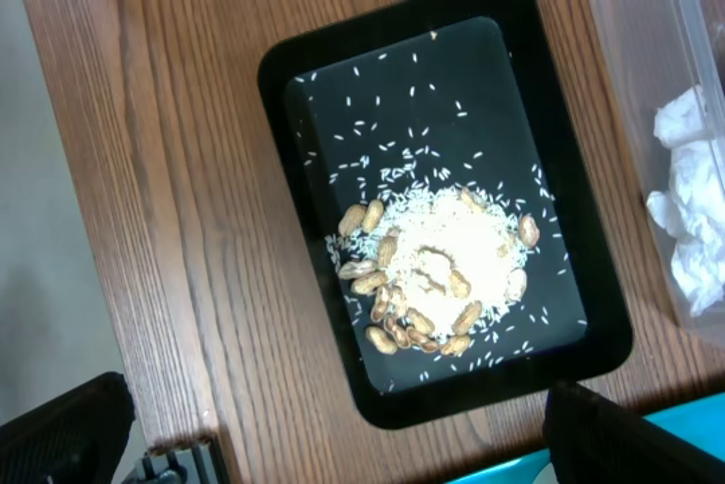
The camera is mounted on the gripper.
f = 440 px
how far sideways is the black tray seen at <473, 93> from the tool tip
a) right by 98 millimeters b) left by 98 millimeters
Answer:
a)
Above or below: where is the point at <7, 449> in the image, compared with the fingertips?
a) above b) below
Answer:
b)
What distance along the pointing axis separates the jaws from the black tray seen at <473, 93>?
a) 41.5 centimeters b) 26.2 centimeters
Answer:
b)
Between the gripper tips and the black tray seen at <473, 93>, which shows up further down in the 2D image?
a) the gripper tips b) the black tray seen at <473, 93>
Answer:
a)
